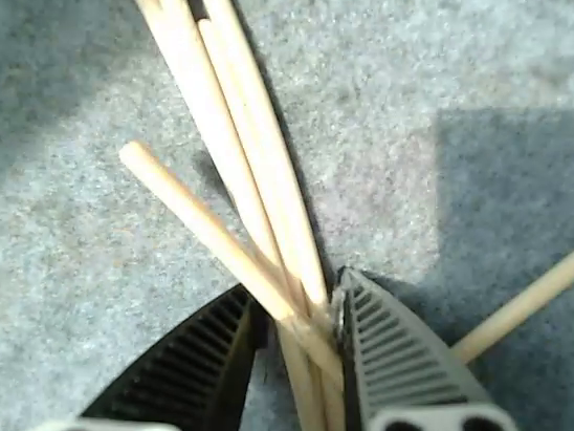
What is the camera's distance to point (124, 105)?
13.0 centimetres

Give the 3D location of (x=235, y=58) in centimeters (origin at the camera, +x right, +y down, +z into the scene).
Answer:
(-1.3, -4.0, 12.1)

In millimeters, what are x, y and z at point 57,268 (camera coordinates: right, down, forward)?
(-71, 16, 147)

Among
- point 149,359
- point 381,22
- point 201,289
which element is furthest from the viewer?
point 201,289

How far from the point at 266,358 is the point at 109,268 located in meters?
0.055

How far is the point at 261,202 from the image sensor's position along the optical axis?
0.132 meters

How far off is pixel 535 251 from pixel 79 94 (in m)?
0.133

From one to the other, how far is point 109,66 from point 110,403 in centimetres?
8.5

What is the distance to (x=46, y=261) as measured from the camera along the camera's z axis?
147mm

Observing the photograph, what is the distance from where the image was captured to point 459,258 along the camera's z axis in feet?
0.443

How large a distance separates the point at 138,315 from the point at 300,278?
0.055 m

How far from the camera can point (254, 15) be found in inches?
4.74

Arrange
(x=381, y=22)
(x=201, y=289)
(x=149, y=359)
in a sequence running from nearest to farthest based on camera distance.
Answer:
(x=149, y=359)
(x=381, y=22)
(x=201, y=289)

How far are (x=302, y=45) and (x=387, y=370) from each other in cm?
8.1

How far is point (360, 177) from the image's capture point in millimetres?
131

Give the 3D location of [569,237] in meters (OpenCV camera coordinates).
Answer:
(0.078, 0.006, 0.130)

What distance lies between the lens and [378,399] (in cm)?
8.6

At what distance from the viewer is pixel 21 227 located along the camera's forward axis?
0.144 meters

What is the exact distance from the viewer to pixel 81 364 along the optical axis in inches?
6.23

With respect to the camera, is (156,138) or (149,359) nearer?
(149,359)

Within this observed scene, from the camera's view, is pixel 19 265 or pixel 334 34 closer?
pixel 334 34

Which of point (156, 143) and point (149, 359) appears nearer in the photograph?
point (149, 359)

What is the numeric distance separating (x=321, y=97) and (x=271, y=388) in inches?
3.48
